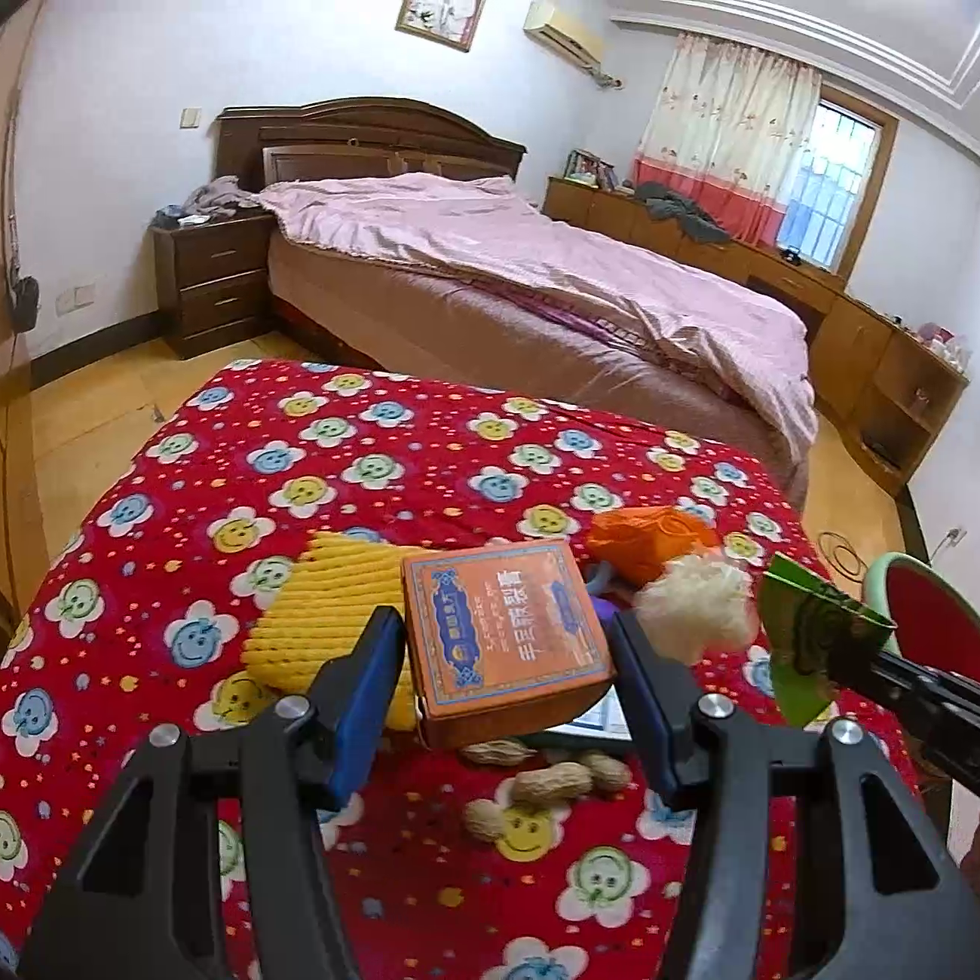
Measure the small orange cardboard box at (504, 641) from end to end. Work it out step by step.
Real size ~ 4.7 cm
Opposite edges: (409, 654), (601, 629)
Size in pixels = sqrt((601 - 409)**2 + (654 - 629)**2) = 194 px
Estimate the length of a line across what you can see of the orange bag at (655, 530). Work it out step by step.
Real size ~ 5.6 cm
Opposite edges: (602, 560), (686, 513)
Size in pixels = sqrt((686 - 602)**2 + (560 - 513)**2) = 96 px
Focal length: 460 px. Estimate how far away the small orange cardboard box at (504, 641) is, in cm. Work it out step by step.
Distance from the camera = focal length * real size / size in pixels = 460 * 4.7 / 194 = 11.1 cm
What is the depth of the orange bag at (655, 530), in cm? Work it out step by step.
Distance from the camera = focal length * real size / size in pixels = 460 * 5.6 / 96 = 26.8 cm
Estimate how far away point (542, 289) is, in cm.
102.3
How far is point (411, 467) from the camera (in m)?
0.322
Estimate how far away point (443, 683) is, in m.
0.097
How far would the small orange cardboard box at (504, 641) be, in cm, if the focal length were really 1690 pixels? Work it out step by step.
Distance from the camera = focal length * real size / size in pixels = 1690 * 4.7 / 194 = 40.9 cm
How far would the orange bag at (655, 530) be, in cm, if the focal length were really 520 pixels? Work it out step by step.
Distance from the camera = focal length * real size / size in pixels = 520 * 5.6 / 96 = 30.3 cm
